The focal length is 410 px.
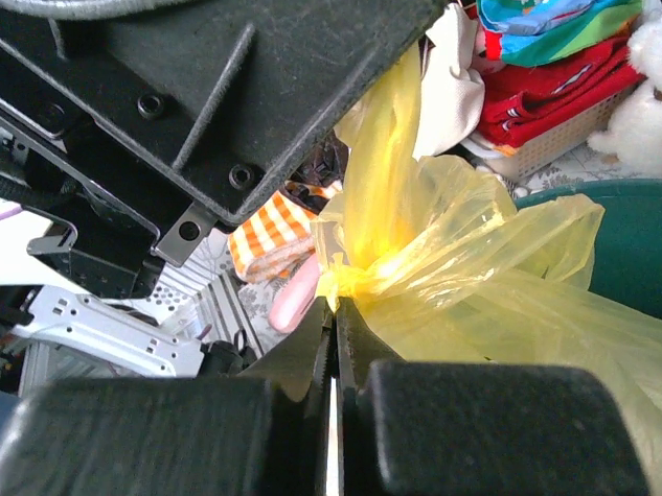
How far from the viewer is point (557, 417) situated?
0.032 m

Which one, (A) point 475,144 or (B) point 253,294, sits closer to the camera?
(A) point 475,144

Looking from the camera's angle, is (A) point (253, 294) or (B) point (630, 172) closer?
(B) point (630, 172)

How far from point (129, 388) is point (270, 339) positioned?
0.700m

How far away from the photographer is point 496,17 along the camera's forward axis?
56.2cm

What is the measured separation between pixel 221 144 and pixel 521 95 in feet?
1.692

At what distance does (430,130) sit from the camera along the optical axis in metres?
0.608

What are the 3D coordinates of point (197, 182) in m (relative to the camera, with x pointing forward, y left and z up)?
(0.116, 0.038, 0.019)

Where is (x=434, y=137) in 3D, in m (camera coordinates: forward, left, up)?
(0.604, -0.154, 0.165)

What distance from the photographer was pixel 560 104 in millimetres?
520

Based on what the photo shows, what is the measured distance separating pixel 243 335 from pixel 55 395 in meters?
0.729

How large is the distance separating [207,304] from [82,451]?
0.859 metres

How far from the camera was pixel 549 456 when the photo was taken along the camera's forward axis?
1.18 inches

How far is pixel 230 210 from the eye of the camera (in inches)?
4.75

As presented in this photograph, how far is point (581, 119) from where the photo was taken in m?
0.549

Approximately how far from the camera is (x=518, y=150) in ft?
1.789

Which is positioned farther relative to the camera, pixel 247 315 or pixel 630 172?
pixel 247 315
